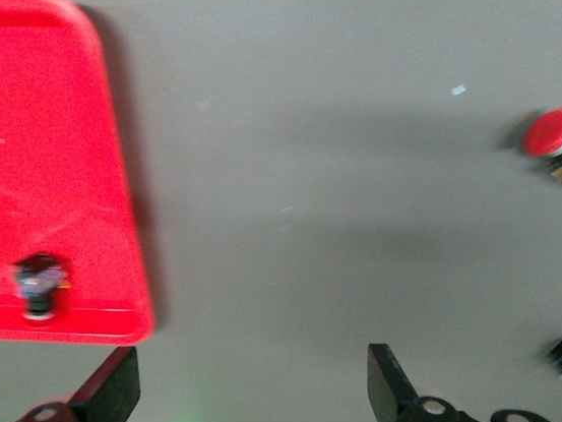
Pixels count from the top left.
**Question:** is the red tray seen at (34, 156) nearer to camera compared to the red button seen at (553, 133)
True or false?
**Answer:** false

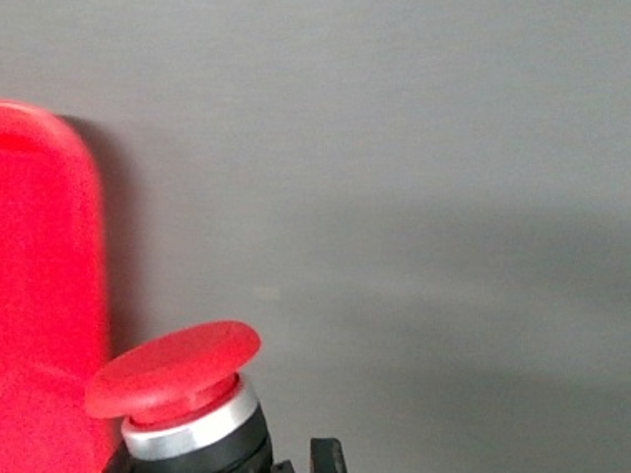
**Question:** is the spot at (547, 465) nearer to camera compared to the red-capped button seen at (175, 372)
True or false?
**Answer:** false

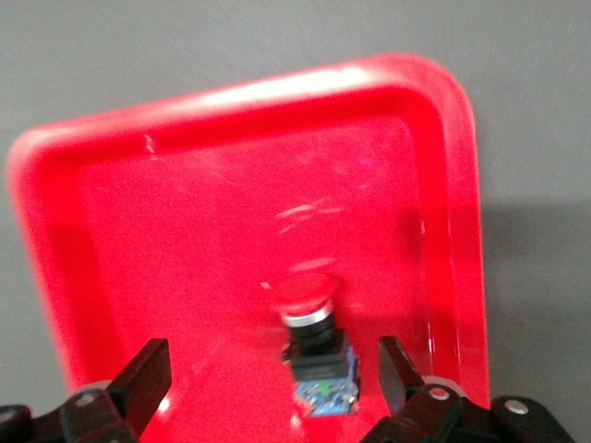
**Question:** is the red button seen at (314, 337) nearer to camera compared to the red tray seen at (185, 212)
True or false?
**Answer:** true

